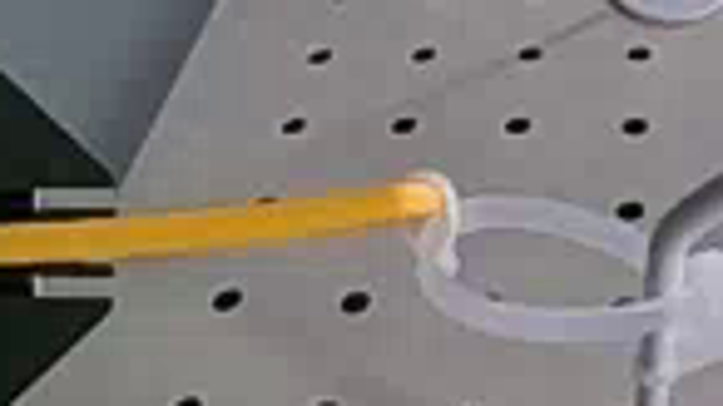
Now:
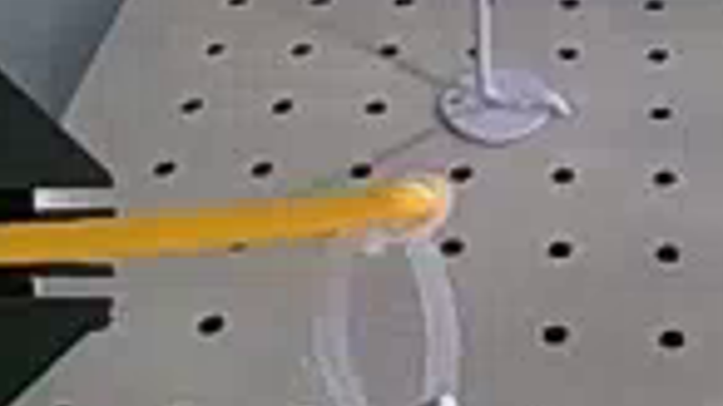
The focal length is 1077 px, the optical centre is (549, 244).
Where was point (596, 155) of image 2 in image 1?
out of view
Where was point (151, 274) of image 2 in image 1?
[313, 159]
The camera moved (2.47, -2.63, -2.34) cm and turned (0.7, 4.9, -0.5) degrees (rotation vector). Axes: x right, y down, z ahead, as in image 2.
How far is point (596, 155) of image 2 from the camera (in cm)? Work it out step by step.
Match in image 1: out of view, so can't triangulate
Depth by eye: about 31.3 cm
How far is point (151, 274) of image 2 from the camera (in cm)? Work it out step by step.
Match in image 1: (313, 159)
Lens distortion: small
Corrected for the turn = (313, 159) rotated by (-0.7, -4.9, 0.5) degrees = (215, 168)
Disparity in y = 168 - 274 = -106 px
Pixels from centre = 168 - 244 = -76 px
Depth = (focal length * move down - pixels from centre * move ahead) / disparity = (1077 * (-2.63) - (-76) * (-2.34)) / (-106) = (-2832.51 - 177.84) / (-106) = -3010.35 / (-106) = 28.4 cm
